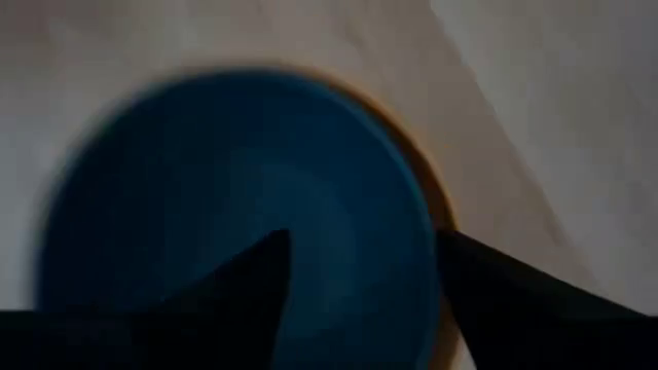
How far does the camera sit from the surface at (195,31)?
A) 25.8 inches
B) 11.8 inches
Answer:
B)
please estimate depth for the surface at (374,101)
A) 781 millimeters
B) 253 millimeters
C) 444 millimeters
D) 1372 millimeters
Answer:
B)
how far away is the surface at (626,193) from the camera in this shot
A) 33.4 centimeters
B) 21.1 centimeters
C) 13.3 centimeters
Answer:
B)
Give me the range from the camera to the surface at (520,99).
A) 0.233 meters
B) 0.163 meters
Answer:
A)
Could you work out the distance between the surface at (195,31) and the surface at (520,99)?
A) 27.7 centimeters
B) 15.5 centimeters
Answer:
A)
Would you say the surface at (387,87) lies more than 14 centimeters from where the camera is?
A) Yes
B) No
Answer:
A)
